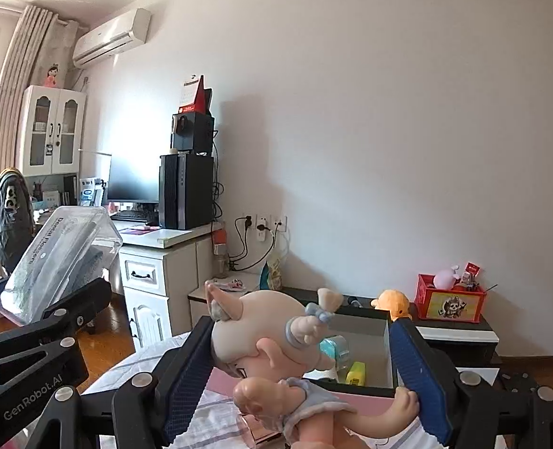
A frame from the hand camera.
**Question:** What's the additional depth of the red box located at (451, 304) compared with the pink pig doll located at (295, 358)?
[A] 0.18 metres
[B] 1.07 metres
[C] 0.59 metres
[D] 0.33 metres
**Answer:** B

**Question:** The pink pig doll located at (295, 358) from the red box located at (451, 304), distance?
[A] 0.55 metres
[B] 0.87 metres
[C] 0.34 metres
[D] 1.38 metres
**Answer:** D

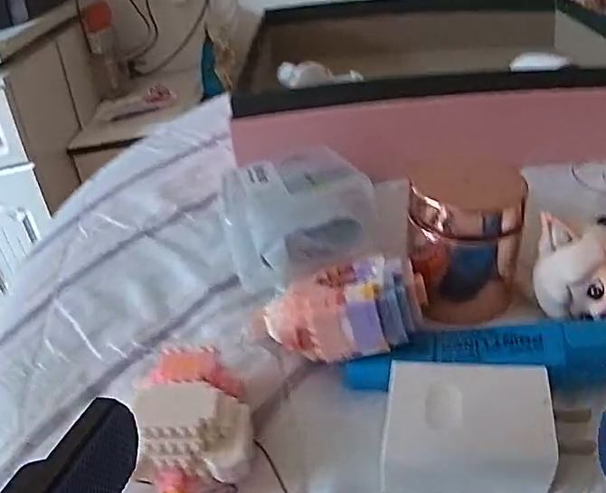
**Question:** What's the additional depth of the surface at (92, 164) compared with the brick-built toy located at (194, 423)?
[A] 1.06 metres
[B] 2.18 metres
[C] 0.25 metres
[D] 0.52 metres
**Answer:** A

**Question:** The brick-built toy located at (194, 423) from the rose-coloured tin located at (467, 252), distance?
[A] 0.05 metres
[B] 0.01 metres
[C] 0.11 metres
[D] 0.02 metres
**Answer:** C

